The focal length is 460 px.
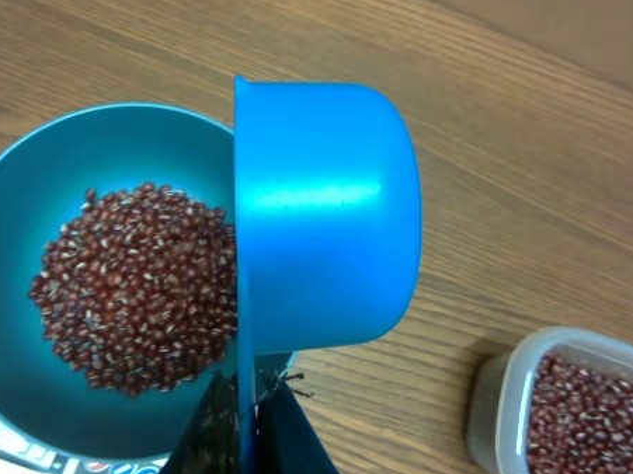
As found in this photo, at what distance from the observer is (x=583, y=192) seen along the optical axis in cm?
42.4

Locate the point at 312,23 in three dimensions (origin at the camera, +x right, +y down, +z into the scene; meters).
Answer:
(-0.005, -0.183, 0.389)

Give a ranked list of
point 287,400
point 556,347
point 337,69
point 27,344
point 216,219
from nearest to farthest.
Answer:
point 287,400, point 27,344, point 216,219, point 556,347, point 337,69

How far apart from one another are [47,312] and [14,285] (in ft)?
0.073

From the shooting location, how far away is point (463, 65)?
424 millimetres

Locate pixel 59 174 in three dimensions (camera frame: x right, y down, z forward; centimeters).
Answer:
(-13.8, -3.4, 22.9)

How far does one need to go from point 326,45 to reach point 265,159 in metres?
0.331

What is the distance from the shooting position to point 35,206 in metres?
0.229

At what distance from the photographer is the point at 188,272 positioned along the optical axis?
0.831 feet

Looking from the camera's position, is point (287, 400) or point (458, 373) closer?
point (287, 400)

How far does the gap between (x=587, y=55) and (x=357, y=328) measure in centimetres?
48.9

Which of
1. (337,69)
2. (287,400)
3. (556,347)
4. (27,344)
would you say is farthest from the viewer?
(337,69)

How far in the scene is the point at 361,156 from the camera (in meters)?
0.096

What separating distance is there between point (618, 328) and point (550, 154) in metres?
0.154

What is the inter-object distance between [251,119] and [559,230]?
1.243 feet

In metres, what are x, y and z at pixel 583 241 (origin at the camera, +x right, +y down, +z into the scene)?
(0.222, 0.004, 0.411)

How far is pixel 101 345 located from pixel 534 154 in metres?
0.379

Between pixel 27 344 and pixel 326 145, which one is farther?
pixel 27 344

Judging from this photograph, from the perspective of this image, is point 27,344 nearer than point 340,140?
No

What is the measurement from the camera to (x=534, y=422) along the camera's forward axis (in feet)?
1.034

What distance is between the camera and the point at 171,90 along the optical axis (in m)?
0.336

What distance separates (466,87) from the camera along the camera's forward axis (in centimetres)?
41.8

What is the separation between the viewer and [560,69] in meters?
0.457
